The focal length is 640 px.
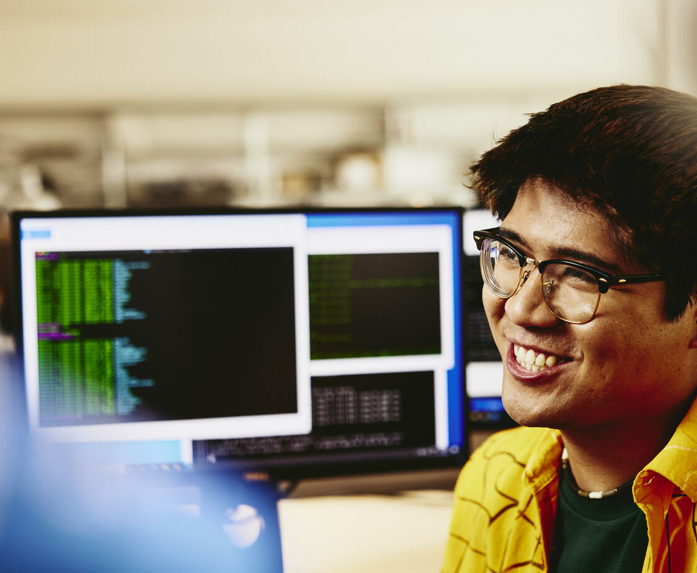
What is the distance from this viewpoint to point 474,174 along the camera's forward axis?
879 millimetres

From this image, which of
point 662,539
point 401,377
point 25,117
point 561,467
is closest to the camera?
point 662,539

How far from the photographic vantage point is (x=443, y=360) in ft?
3.34

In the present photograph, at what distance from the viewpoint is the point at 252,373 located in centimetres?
97

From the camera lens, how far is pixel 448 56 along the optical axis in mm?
4738

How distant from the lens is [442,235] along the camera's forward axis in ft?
3.30

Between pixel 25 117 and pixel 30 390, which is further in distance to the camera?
pixel 25 117

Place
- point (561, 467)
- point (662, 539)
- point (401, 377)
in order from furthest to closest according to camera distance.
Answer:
point (401, 377) → point (561, 467) → point (662, 539)

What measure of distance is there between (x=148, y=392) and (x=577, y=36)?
15.8ft

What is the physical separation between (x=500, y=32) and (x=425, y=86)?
69cm

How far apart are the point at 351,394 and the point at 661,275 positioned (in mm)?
486

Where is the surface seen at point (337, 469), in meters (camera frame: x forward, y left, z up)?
(0.99, 0.02, -0.28)

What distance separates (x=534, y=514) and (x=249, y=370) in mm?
447

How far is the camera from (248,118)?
4663mm

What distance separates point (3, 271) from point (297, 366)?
3.52 ft

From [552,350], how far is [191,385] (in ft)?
1.73

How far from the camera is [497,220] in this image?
896 mm

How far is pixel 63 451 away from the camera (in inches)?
36.8

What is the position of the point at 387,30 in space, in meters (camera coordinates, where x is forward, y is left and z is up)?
(4.70, -0.29, 1.88)

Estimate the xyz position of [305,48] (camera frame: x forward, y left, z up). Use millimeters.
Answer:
(4655, 314, 1730)

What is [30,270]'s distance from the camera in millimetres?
916

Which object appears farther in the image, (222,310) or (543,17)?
(543,17)

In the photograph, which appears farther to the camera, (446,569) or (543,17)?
(543,17)
